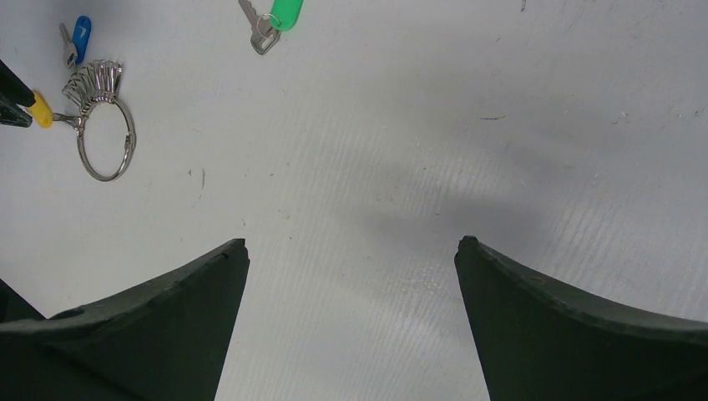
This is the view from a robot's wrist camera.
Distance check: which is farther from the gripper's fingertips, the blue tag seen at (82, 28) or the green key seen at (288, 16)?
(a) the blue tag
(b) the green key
(a) the blue tag
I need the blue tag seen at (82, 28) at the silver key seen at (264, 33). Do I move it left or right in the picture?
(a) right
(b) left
(a) right
